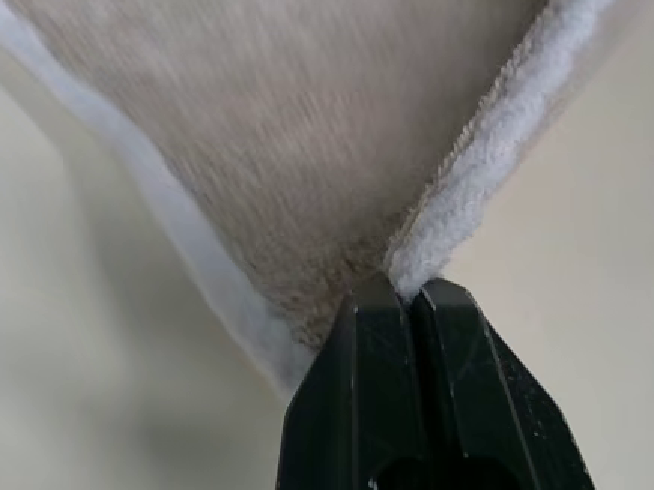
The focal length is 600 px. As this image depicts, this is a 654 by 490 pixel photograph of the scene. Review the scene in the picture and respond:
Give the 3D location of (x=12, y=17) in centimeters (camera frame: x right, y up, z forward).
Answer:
(-9.5, 6.9, 18.5)

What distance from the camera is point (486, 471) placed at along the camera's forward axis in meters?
0.060

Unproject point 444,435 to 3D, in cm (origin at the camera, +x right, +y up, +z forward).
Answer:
(1.3, -2.1, 6.3)

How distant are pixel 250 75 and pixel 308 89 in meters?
0.016

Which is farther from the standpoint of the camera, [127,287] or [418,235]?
[127,287]

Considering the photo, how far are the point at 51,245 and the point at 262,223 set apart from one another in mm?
76

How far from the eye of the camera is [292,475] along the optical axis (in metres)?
0.060

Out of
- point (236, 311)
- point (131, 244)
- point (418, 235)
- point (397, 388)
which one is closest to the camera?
point (397, 388)

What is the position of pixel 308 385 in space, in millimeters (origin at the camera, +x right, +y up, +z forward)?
(-2, -17, 70)

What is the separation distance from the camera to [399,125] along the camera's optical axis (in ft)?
0.407

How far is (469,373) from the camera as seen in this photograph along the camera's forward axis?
0.067 meters

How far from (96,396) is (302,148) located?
0.257 feet

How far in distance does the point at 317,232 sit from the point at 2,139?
11.7cm

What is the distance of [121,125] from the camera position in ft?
0.510

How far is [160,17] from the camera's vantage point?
158 millimetres

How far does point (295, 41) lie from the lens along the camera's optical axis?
0.141 metres

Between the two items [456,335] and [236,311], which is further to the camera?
[236,311]

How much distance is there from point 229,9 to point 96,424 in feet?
0.350

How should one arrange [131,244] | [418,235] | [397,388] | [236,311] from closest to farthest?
[397,388], [418,235], [236,311], [131,244]

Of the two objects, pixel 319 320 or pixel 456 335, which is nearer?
pixel 456 335

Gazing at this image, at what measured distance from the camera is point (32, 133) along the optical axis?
0.579 feet

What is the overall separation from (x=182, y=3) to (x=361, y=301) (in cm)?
11.3

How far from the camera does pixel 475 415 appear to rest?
0.205 feet
